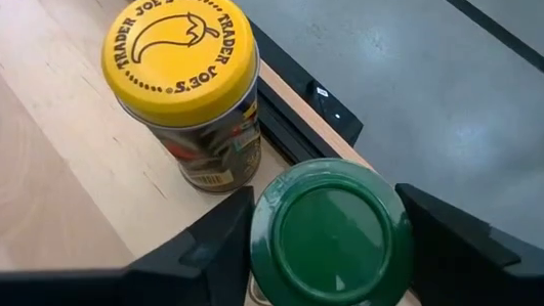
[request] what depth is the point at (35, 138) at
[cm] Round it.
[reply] 21 centimetres
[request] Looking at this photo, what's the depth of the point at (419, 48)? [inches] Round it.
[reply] 50 inches
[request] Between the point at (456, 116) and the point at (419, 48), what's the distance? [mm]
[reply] 309 millimetres
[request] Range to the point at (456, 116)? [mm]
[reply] 1190 millimetres
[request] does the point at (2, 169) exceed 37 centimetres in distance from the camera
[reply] No
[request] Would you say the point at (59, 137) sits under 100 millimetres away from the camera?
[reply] No
